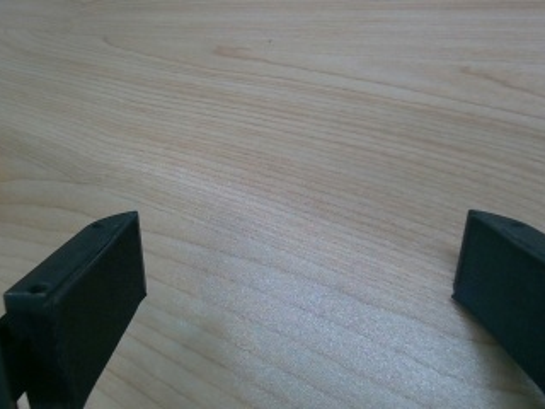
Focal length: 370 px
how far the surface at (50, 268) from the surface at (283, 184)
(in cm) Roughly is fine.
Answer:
8 centimetres.
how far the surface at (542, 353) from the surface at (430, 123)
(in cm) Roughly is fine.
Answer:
9 centimetres.
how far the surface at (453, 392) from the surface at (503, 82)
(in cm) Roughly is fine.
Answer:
11 centimetres.
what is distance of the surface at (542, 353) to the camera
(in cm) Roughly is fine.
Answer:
7 centimetres.
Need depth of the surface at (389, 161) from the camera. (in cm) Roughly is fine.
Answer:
13 centimetres.
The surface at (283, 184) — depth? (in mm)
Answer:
135 millimetres.
